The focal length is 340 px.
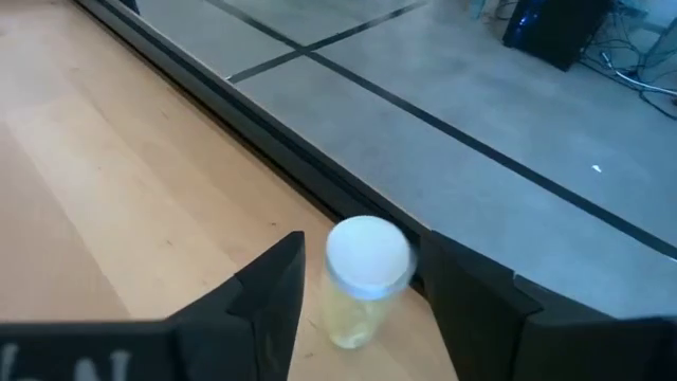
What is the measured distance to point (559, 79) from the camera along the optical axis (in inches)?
79.57

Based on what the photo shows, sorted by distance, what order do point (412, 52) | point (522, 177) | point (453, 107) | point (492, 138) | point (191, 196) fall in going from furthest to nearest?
point (412, 52)
point (453, 107)
point (492, 138)
point (522, 177)
point (191, 196)

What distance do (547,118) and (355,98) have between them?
3.258 feet

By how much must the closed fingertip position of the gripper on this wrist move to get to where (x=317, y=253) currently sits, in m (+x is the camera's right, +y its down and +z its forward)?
(-0.020, 0.015, 0.065)

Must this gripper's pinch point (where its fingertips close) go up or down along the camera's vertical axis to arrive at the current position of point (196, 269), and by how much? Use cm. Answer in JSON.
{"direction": "down", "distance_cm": 2.1}

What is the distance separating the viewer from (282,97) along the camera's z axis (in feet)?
5.458

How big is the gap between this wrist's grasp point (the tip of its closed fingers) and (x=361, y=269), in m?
0.010

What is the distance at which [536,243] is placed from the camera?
1.194 meters

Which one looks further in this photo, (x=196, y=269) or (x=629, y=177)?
(x=629, y=177)

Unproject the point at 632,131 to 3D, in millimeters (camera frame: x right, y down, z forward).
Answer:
(1507, -281, 1720)

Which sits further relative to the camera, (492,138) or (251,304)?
(492,138)

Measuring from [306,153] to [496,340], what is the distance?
14.8 cm

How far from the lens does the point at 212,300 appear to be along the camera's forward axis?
0.209ft

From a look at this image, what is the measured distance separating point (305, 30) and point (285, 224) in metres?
2.243

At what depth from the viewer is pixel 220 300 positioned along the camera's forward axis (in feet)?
0.208

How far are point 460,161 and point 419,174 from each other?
21.9 cm

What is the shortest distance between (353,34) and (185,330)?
7.749 feet

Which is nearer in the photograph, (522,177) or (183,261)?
(183,261)

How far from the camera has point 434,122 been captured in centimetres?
162.9

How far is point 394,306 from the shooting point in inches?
6.25

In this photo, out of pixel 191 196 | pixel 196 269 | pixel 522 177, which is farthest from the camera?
pixel 522 177

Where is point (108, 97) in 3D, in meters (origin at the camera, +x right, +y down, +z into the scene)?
(-0.168, -0.066, 0.249)

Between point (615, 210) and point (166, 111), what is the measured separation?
5.453ft

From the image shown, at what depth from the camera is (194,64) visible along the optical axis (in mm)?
257

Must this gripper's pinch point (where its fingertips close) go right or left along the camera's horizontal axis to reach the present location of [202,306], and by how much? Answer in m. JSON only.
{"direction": "left", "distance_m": 0.035}

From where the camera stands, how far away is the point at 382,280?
102mm

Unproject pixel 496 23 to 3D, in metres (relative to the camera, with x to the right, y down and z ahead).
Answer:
(1.184, -1.206, 2.504)
